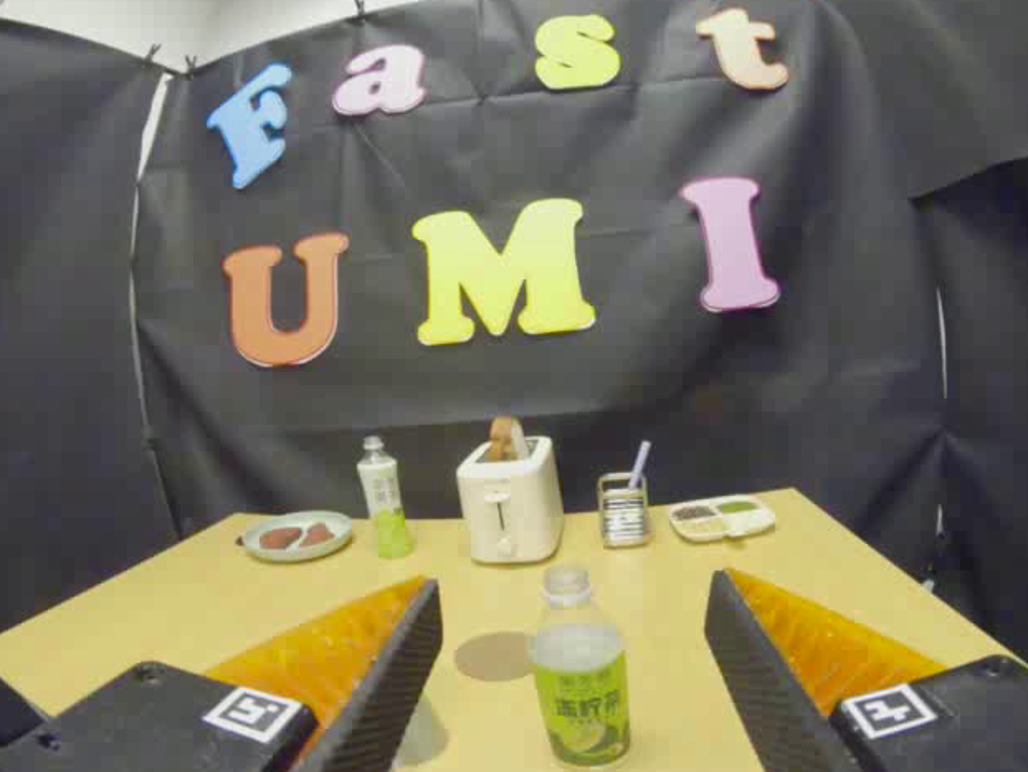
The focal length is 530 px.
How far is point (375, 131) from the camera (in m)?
1.00
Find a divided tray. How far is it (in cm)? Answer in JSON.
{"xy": [721, 519], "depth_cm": 75.6}
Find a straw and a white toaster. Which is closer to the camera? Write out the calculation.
Straw: at (640, 463), depth ≈ 82.8 cm
White toaster: at (509, 503), depth ≈ 68.1 cm
Comparison: 68.1 < 82.8
Answer: white toaster
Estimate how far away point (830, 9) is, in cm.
93.0
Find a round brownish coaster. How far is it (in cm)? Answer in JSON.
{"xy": [494, 657], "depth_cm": 45.1}
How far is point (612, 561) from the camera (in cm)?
68.1
